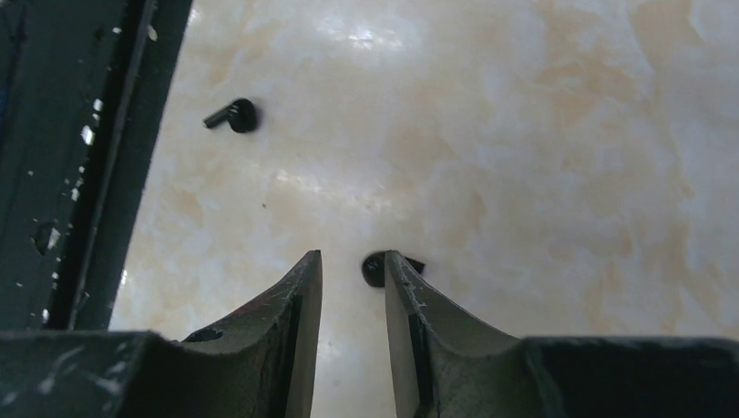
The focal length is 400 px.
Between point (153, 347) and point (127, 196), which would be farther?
point (127, 196)

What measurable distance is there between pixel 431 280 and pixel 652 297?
0.332 feet

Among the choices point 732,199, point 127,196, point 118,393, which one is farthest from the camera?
point 127,196

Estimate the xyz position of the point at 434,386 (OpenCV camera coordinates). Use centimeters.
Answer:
(1.1, 2.9, 6.5)

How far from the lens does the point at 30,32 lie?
227 mm

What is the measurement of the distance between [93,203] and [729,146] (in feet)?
1.084

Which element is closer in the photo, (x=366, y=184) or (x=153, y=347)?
(x=153, y=347)

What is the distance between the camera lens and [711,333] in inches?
7.01

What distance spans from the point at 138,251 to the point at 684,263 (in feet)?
0.908

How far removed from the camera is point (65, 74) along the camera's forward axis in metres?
0.226

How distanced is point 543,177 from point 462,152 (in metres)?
0.040

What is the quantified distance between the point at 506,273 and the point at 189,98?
19.3 centimetres

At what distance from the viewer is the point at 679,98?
18.4 cm

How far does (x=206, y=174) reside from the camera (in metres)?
0.215

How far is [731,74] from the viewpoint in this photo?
7.14 inches

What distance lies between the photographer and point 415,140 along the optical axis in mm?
200

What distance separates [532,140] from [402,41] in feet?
0.271

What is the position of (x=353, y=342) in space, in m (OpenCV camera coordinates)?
(-0.008, 0.068, 0.200)

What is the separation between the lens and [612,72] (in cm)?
18.8

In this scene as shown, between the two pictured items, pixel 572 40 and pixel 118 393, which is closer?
pixel 118 393

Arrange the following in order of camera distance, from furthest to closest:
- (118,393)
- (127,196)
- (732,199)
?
(127,196) > (732,199) > (118,393)

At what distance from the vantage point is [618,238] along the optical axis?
0.607 feet

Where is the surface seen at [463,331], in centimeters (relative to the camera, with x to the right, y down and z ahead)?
(1.9, 2.5, 7.9)
